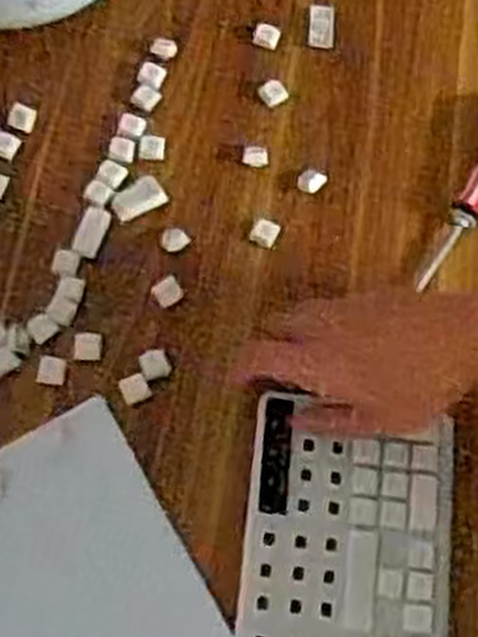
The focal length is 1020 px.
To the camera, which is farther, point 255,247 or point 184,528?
point 255,247

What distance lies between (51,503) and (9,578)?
49mm

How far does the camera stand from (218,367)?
67.6 centimetres

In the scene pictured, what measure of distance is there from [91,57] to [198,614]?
417mm

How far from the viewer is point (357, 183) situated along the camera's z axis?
2.380 feet

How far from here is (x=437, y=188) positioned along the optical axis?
74.2cm

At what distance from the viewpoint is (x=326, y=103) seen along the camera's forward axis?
765 mm

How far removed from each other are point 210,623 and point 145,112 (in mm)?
361

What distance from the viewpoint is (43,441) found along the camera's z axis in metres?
0.668

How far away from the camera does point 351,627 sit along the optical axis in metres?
0.624

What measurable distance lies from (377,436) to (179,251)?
186 millimetres

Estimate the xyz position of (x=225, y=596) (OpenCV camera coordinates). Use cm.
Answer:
(-0.7, 16.7, 63.1)

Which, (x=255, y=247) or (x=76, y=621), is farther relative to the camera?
(x=255, y=247)

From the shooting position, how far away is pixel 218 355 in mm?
680

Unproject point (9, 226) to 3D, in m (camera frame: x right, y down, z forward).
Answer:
(-0.161, -0.065, 0.728)

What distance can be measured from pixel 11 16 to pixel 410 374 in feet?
1.260

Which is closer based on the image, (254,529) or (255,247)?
(254,529)

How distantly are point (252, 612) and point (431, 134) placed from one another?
35.8cm

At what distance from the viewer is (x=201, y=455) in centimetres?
66.0

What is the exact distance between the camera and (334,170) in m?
0.737

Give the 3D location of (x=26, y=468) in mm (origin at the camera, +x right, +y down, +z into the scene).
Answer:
(-133, 94, 664)
